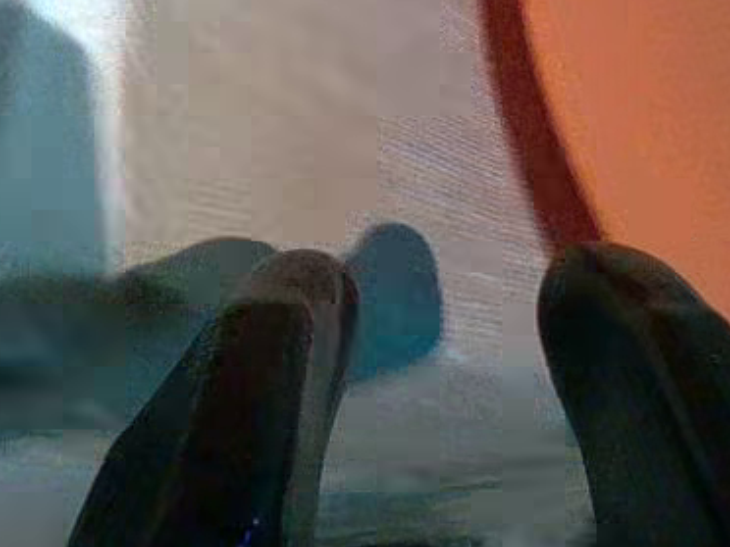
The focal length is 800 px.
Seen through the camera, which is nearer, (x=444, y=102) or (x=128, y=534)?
(x=128, y=534)

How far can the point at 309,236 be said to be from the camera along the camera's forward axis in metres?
0.128

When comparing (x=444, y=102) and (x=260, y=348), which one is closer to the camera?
(x=260, y=348)

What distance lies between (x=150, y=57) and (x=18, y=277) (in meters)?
0.041

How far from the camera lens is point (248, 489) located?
0.064m

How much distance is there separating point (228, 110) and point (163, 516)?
78 millimetres

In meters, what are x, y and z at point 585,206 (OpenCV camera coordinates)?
(0.045, -0.014, 0.158)

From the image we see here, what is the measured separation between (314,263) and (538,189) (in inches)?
3.12

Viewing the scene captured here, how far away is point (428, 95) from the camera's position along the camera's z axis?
0.156 metres

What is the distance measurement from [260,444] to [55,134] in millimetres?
62

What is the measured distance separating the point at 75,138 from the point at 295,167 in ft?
0.119

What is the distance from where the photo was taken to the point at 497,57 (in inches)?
6.72

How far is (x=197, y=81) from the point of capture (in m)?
0.125

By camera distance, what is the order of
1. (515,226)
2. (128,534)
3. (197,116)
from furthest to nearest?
(515,226)
(197,116)
(128,534)

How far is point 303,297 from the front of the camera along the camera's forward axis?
0.085m

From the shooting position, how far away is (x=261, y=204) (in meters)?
0.125

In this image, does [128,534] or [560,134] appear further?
[560,134]

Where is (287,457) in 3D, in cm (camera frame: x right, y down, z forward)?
(-0.6, 1.5, 6.7)

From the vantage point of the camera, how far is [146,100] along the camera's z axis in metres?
0.118

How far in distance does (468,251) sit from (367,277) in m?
0.024

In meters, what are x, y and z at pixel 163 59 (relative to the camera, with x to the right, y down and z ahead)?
(-0.031, -0.033, 0.122)

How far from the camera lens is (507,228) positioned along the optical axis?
0.509 ft

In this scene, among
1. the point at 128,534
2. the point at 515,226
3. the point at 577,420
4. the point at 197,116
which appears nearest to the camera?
the point at 128,534
